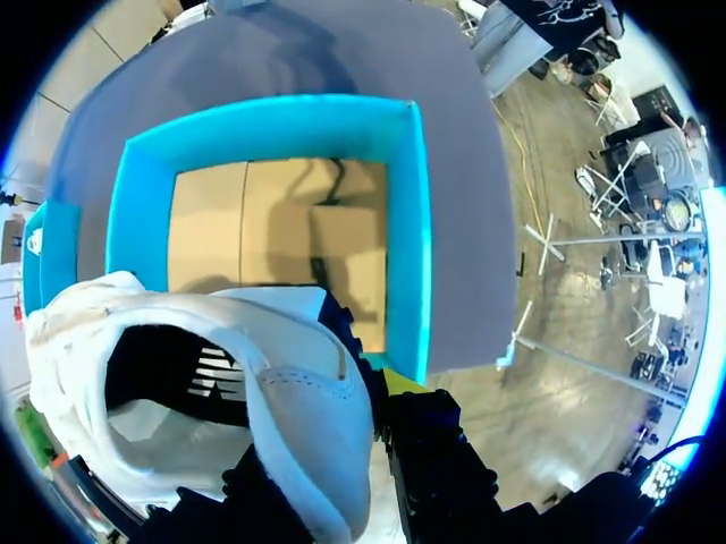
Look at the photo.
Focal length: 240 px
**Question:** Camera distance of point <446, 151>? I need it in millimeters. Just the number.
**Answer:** 345

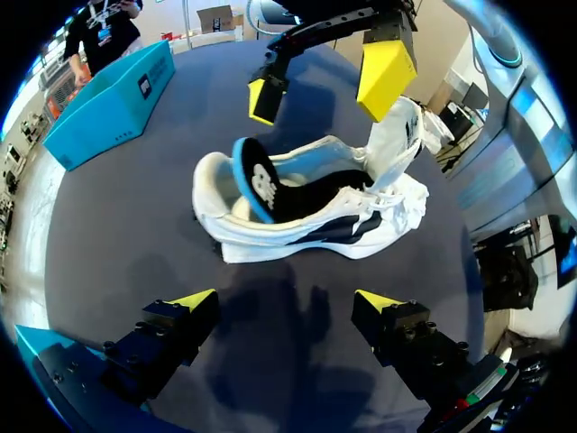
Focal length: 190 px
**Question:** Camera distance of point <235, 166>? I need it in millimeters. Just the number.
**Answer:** 110

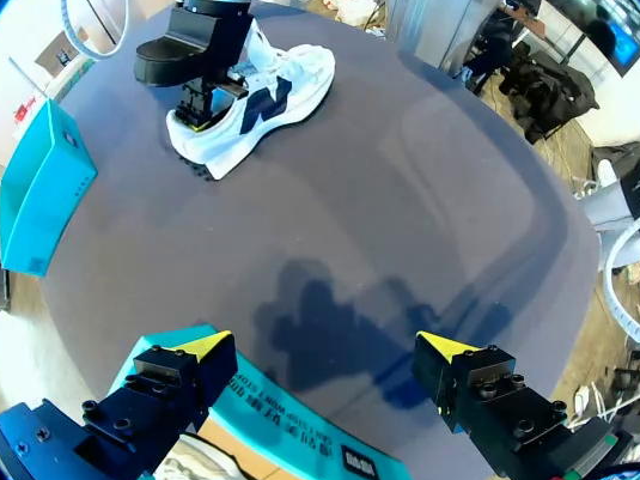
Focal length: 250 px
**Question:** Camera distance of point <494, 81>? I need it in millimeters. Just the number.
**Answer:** 1381

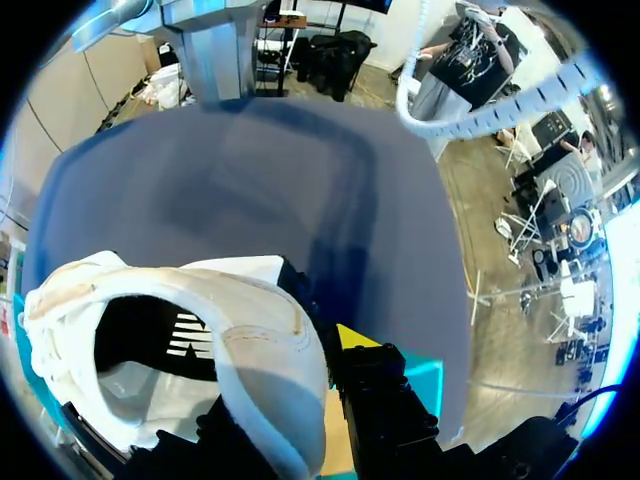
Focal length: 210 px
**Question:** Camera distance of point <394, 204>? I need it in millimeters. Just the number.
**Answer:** 446

